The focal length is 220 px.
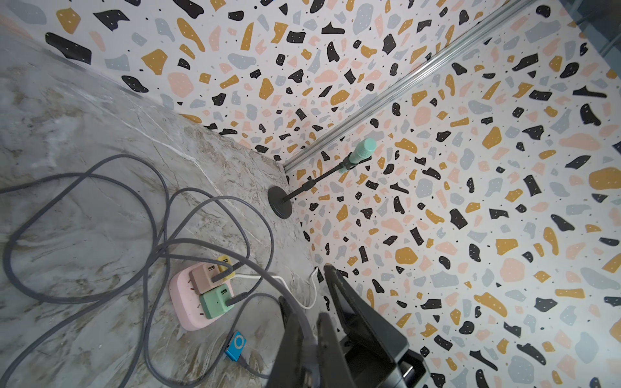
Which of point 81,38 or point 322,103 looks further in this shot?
point 322,103

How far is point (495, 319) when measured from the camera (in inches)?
22.38

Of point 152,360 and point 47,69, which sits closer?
point 152,360

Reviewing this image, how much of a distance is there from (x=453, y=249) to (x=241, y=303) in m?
0.59

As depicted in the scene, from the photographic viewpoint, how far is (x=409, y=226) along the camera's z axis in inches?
27.34

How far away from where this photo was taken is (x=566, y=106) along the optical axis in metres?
0.55

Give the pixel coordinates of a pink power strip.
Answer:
[182,302]

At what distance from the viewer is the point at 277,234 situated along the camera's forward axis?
67.7 cm

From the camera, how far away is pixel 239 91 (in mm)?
583

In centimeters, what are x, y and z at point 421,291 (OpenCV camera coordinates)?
(34.7, 25.4, 65.6)

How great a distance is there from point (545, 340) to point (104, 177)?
97.9cm

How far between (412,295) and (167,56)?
0.85 meters

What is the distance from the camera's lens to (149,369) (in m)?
0.30

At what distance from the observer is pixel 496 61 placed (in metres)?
0.63

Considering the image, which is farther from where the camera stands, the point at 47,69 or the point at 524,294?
the point at 524,294

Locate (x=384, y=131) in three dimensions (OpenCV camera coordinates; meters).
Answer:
(0.274, -0.233, 0.769)

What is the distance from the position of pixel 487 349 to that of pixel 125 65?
3.462 ft

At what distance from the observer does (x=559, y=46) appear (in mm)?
573
